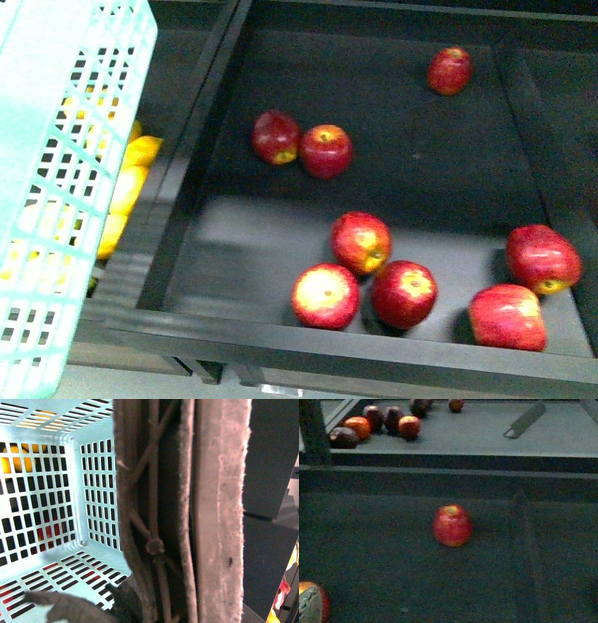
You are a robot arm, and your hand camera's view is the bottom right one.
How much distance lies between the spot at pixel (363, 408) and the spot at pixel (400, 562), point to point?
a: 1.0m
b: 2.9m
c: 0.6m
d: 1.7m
a
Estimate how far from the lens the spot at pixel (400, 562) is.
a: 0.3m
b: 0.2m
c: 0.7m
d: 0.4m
c
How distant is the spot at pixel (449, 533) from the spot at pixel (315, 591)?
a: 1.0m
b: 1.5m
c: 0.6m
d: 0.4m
c
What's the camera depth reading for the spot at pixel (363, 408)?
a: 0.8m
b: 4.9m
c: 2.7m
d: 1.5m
d
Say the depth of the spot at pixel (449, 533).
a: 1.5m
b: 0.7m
b
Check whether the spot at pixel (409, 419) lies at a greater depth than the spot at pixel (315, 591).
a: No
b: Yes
b
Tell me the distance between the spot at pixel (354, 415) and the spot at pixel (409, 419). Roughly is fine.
0.3m.
